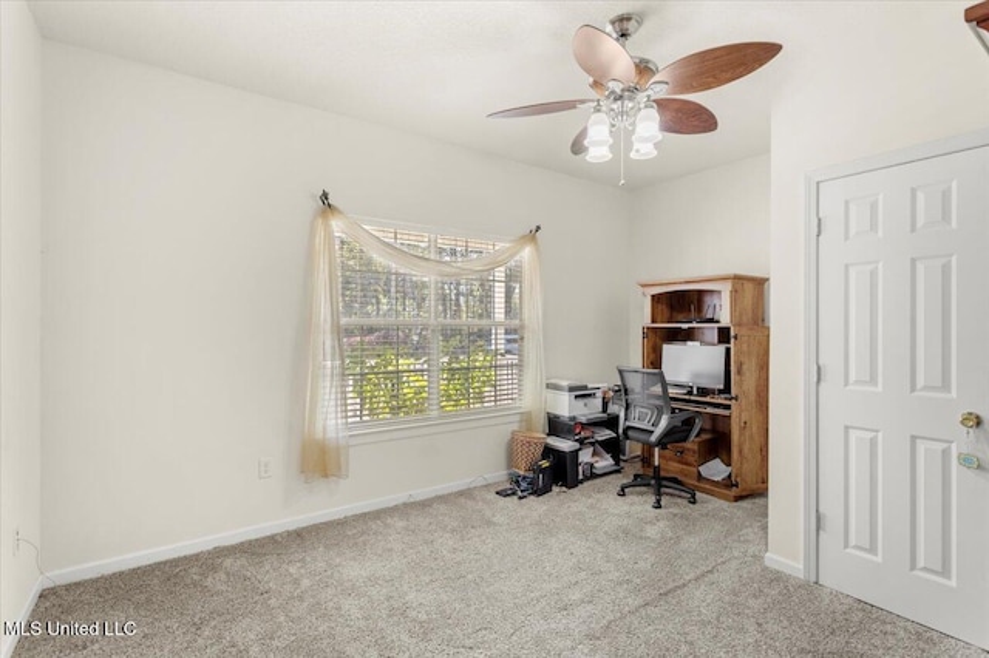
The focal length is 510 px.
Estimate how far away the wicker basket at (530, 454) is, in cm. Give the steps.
Edges: (523, 430), (523, 473)
True span: about 35.1 cm
Apparent span = 473 - 430 = 43 px
Distance from the camera = focal length * true span / apparent span = 510 * 35.1 / 43 = 416.3 cm
